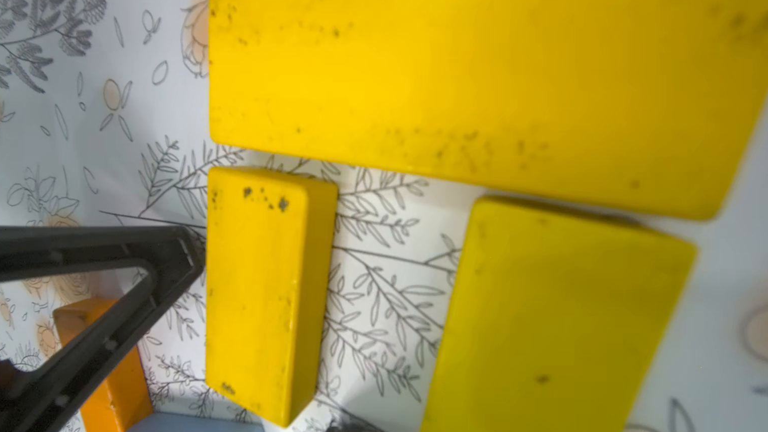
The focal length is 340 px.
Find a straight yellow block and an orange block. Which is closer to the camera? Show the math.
Straight yellow block: at (270, 211), depth ≈ 7.8 cm
Orange block: at (116, 407), depth ≈ 13.0 cm
Depths: 7.8 < 13.0
Answer: straight yellow block
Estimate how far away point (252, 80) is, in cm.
7.4
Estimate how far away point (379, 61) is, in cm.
6.2
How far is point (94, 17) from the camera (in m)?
0.114
